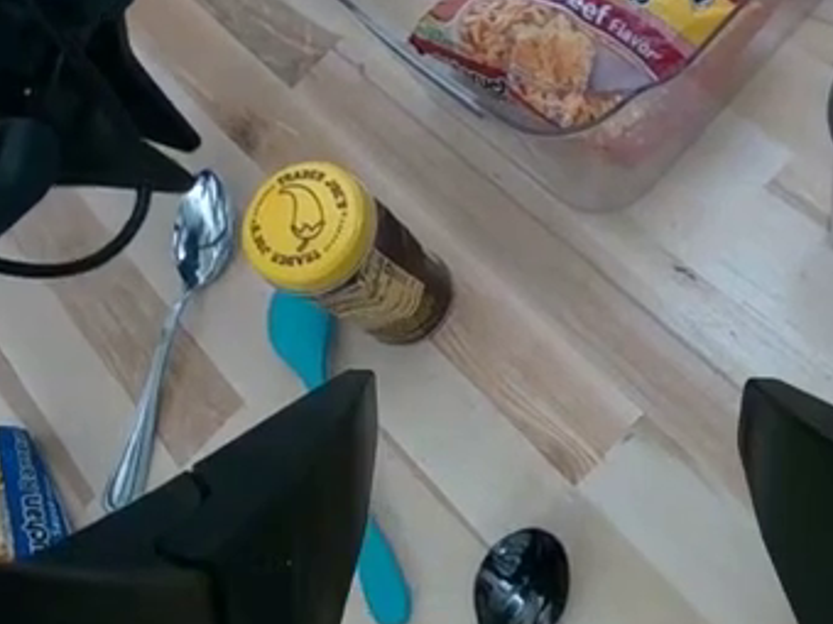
In image coordinates, is the end effector's position right of the handle seen at (135, 451)? Answer yes or no. Answer: yes
If the robot picked up the blue spoon seen at (287, 338), which way would it have to carry it in the image to reach the handle seen at (135, 451), down or up? Answer: down
In the picture, would the handle seen at (135, 451) be moved right or left to get to the blue spoon seen at (287, 338)? Answer: right
